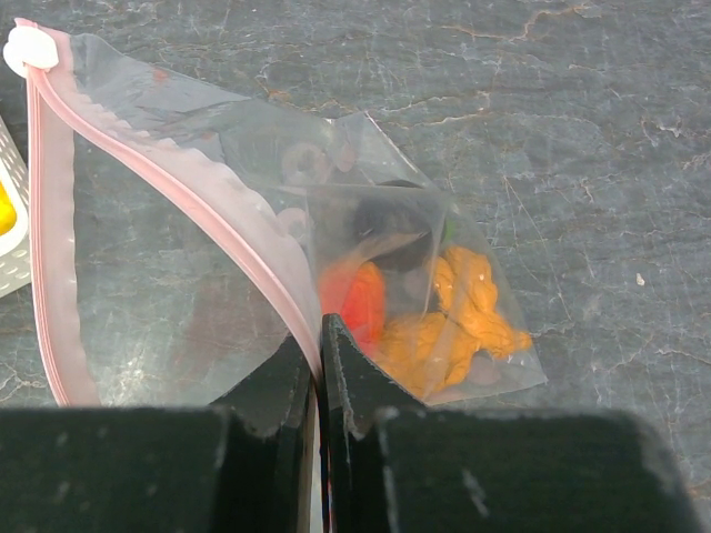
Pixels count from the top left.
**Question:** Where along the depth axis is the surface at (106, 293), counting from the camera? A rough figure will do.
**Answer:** Around 34 centimeters

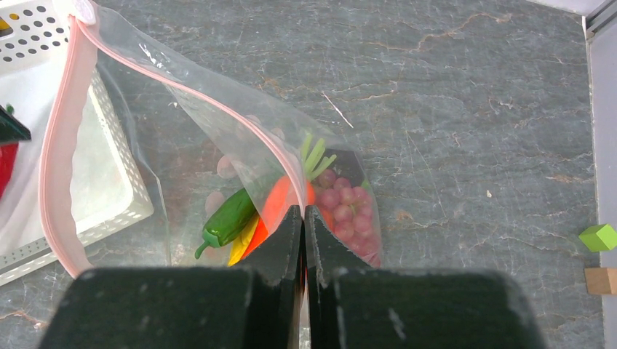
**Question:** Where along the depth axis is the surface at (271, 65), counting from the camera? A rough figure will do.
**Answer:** Around 45 centimeters

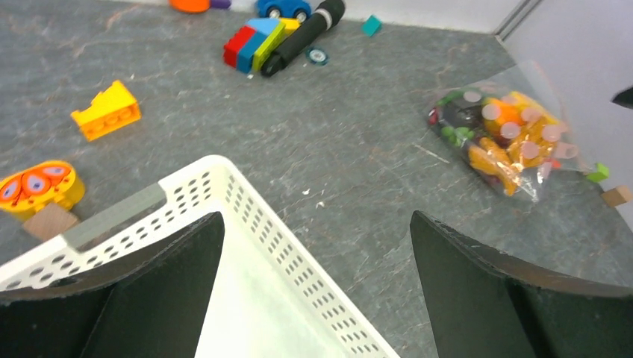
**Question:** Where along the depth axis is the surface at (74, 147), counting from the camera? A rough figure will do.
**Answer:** Around 36 centimeters

